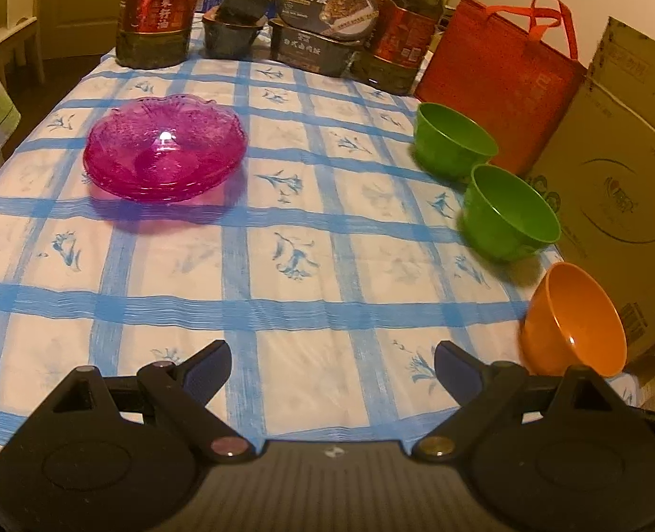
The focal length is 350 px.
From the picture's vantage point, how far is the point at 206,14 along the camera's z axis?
0.565m

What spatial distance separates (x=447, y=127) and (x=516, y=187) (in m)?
0.180

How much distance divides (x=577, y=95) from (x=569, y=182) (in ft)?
0.539

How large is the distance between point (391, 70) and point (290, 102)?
11.37 inches

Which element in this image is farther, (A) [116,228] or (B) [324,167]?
(B) [324,167]

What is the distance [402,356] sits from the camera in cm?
30.9

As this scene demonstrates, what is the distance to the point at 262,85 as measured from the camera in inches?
22.60

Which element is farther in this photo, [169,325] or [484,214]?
[484,214]

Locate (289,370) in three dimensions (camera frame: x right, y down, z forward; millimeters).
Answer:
(-30, 84, 274)

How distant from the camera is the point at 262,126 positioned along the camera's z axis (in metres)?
0.484

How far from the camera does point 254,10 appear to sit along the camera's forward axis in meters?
0.549

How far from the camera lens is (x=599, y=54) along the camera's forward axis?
0.379 meters

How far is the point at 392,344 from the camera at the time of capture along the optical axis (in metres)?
0.315

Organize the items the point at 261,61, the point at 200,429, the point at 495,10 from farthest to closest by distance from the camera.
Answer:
the point at 261,61 > the point at 495,10 > the point at 200,429

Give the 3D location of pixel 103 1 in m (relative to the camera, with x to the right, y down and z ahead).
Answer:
(-1.242, -1.439, 1.217)

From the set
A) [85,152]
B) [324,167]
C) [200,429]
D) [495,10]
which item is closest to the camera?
[200,429]

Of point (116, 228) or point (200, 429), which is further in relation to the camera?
point (116, 228)

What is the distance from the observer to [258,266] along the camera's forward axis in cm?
32.9

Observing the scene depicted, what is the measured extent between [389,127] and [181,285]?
0.471 meters

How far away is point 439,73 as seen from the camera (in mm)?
677

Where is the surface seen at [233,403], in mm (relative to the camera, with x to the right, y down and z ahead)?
(-70, 102, 243)

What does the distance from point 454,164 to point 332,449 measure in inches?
20.22

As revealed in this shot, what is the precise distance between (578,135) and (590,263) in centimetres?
22.3
